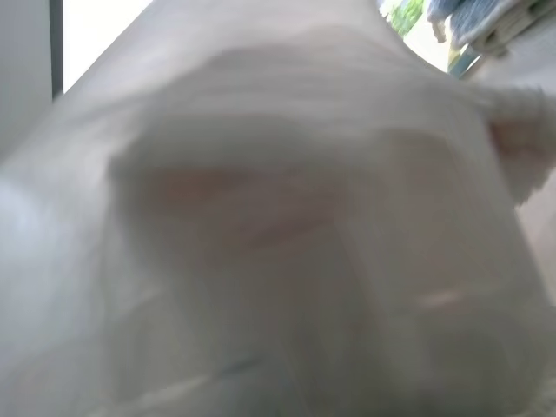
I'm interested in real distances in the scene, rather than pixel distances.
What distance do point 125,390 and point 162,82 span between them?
0.401 ft

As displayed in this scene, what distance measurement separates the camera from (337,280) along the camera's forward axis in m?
0.121

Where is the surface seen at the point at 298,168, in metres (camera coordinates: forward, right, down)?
(0.122, 0.008, -0.015)

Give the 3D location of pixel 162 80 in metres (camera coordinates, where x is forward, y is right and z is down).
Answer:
(0.145, -0.048, -0.057)

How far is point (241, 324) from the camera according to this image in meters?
0.113

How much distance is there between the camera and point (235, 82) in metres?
0.128

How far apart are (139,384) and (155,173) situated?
0.076 meters

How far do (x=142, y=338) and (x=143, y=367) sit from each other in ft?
0.034

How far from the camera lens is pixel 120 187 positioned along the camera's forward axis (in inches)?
4.69

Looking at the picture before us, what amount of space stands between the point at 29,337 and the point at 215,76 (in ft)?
0.371

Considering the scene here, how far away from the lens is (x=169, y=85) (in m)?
0.139

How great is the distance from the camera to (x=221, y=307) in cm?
10.2

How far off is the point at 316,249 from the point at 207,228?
0.042 meters

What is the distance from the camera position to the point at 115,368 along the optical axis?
0.417ft

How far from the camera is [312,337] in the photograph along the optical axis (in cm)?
11.8

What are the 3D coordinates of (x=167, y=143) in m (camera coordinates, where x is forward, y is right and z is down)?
(0.115, -0.037, -0.023)

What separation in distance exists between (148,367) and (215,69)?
118 mm

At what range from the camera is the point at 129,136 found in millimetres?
129
